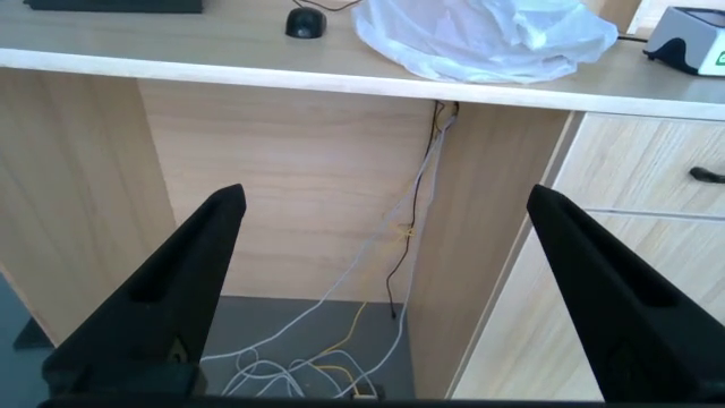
(1) Which is the more faraway one, the shopping bag located at (487, 40) or the scanner located at (691, 24)? Tell me briefly.
Solution: The scanner is more distant.
(2) Range to the spot at pixel (373, 239) (inches)? Tell me briefly.
Solution: The spot at pixel (373, 239) sits about 42.2 inches away.
(3) Can you tell how far the spot at pixel (121, 229) is from the camera (inches)? Tell me briefly.
Solution: I'd estimate 31.2 inches.
(4) How far is the spot at pixel (436, 70) from where the picture was taken (inches)? Tell me briefly.
Solution: Estimated at 14.3 inches.
